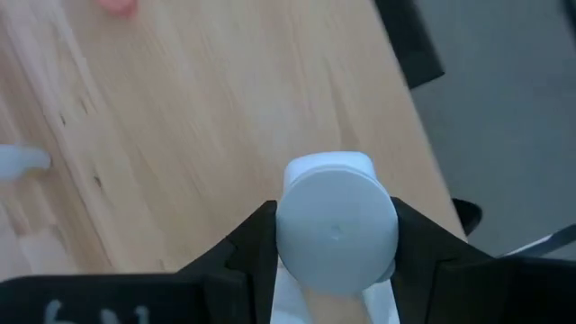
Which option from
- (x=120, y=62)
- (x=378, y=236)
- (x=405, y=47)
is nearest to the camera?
(x=378, y=236)

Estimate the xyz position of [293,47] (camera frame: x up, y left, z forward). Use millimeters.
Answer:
(80, -1, 199)

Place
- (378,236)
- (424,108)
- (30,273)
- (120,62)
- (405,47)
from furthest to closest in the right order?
(424,108), (405,47), (30,273), (120,62), (378,236)

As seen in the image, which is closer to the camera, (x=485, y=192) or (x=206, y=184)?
(x=206, y=184)

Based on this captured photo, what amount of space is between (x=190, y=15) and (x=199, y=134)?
0.080 metres

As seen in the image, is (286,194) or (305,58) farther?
(305,58)

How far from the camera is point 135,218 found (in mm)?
332

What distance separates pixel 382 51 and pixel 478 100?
48.28 inches

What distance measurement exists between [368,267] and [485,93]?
55.08 inches

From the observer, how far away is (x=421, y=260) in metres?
0.062

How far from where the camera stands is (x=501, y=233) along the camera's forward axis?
119.1cm

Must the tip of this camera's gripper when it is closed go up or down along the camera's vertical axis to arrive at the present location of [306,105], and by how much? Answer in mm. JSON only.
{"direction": "up", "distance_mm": 59}

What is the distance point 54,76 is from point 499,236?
146.8 centimetres

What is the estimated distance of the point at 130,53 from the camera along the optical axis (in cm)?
19.1

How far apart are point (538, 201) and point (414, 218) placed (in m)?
1.537

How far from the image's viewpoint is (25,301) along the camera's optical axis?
0.035m

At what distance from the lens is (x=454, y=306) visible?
0.051 meters

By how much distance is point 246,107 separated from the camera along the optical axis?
7.73 inches

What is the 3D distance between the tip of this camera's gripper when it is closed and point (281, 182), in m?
0.091

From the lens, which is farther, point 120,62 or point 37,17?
point 37,17

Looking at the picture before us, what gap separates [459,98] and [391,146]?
1.178 m

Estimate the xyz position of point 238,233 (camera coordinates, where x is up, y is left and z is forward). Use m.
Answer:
(-0.018, 0.014, 0.077)

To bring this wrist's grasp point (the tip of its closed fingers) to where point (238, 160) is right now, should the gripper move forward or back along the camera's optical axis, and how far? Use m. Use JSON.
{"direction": "forward", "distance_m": 0.087}

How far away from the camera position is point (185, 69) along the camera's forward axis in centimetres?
19.3

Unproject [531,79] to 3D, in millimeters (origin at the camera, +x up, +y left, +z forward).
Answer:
(364, -1024, 1238)

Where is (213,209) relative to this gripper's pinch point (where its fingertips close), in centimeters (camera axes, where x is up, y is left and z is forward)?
(-1.2, 6.3, 8.6)

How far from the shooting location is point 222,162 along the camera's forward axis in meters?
0.195
